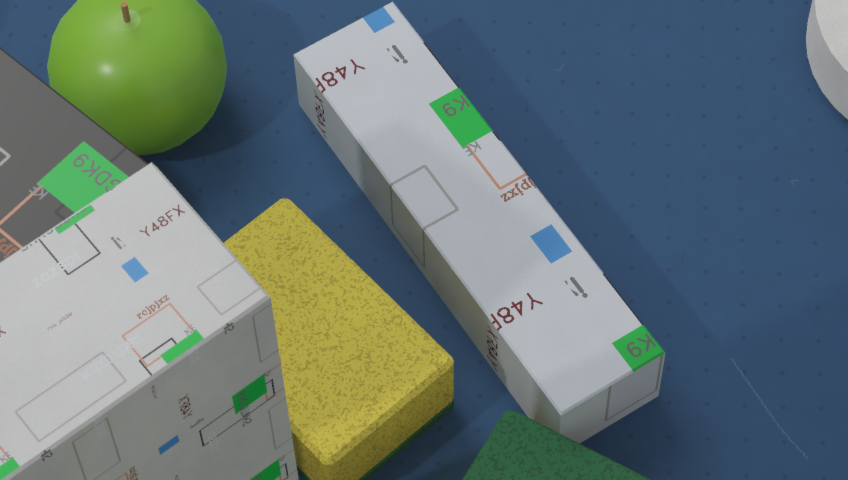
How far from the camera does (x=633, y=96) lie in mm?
921

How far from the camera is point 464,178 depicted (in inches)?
33.90

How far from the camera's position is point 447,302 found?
87.2 cm

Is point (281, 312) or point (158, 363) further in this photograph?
point (281, 312)

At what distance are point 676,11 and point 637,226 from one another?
0.101 metres

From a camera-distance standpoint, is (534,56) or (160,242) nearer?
(160,242)

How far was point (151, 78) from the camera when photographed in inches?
33.96

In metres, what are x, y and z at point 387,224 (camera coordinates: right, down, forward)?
(-0.014, -0.006, 0.893)

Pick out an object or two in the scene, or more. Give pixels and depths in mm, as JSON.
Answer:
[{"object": "box", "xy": [478, 227], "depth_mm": 851}]

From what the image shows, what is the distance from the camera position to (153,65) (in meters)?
0.863

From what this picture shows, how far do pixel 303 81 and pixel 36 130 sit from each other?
22.2 centimetres

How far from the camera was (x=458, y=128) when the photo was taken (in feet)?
2.860

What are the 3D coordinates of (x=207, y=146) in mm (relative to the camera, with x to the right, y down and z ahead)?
(-84, -36, 913)

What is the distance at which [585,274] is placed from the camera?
0.841 m

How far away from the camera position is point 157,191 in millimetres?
590

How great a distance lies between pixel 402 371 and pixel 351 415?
24mm

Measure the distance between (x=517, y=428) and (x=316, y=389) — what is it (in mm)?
72

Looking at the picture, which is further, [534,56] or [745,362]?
[534,56]
